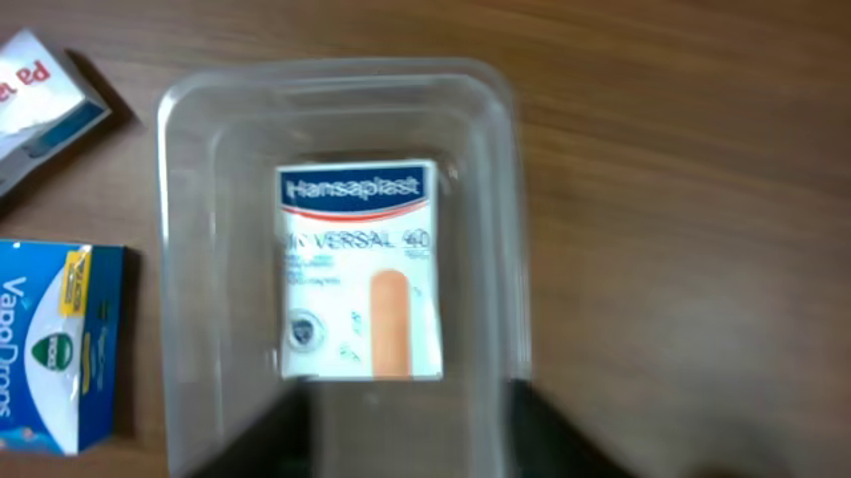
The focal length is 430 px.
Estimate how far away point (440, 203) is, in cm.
25.9
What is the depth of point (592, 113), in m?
0.263
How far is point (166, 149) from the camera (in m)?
0.252
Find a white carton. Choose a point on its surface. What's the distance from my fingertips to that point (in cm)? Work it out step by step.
Where the fingertips would meet: at (420, 395), depth ≈ 9.5 cm
White carton: at (355, 213), depth ≈ 20.9 cm
Forward = object depth − fingertip depth = 20.9 − 9.5 = 11.4 cm
Right of the fingertips ≈ -3.2 cm
Down from the fingertips ≈ -4.7 cm
Straight-line distance = √(forward² + right² + down²) = √(11.4² + (-3.2)² + (-4.7)²) = 12.7 cm
